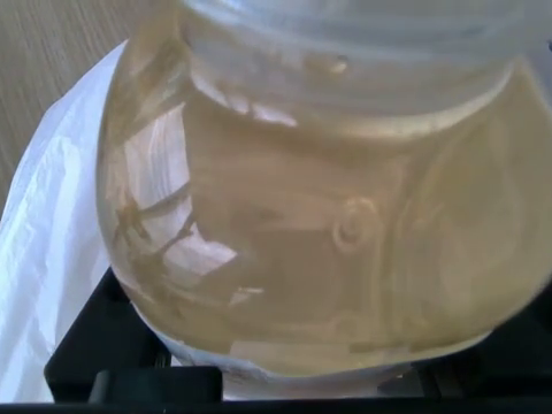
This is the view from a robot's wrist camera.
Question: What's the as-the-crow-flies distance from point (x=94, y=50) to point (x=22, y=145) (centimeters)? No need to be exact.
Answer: 9

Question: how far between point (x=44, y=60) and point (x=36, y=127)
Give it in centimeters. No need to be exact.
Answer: 6

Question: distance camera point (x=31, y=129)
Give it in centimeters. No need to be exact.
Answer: 24

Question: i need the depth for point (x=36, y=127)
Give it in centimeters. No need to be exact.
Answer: 24

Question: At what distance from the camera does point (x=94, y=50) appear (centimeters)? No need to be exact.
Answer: 27

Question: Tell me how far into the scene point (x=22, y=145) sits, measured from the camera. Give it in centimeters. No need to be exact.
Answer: 23

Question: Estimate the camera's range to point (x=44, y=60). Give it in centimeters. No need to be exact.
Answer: 27

